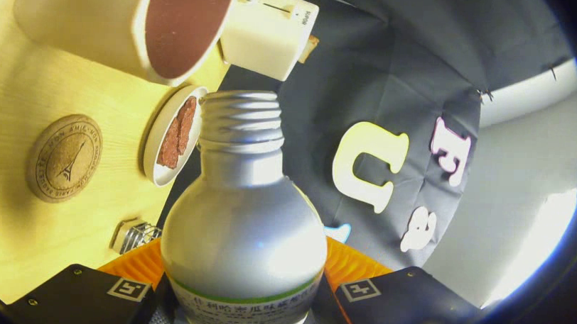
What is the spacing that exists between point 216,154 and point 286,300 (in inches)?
2.75

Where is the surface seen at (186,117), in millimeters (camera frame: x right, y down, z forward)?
(-174, -87, 365)

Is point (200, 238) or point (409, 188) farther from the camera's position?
point (409, 188)

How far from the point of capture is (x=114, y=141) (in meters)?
0.209

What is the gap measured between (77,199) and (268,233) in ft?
0.758

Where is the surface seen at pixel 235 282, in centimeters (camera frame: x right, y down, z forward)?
(-1.5, 4.8, 6.8)

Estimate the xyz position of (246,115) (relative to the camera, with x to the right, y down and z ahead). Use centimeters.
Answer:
(-1.3, -1.8, 7.4)

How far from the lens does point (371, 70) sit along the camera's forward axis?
0.776 m

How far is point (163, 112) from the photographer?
0.288 metres

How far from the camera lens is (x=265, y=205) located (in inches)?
3.07

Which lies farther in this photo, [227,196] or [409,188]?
[409,188]

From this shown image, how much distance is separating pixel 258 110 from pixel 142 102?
241mm

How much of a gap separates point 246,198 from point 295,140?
639 mm

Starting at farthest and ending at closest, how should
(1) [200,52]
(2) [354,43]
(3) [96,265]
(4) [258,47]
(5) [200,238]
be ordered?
(2) [354,43], (4) [258,47], (3) [96,265], (1) [200,52], (5) [200,238]

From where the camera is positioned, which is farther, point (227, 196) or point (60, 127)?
point (60, 127)

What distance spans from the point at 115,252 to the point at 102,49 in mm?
410

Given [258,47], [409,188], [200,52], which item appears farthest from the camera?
[409,188]

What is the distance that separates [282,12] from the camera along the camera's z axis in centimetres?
29.7

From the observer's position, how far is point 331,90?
0.733 m

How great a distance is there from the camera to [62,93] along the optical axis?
10.5 centimetres

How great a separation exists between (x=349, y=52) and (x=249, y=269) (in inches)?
34.62

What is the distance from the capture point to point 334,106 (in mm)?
737

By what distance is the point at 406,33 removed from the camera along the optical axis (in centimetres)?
79.5
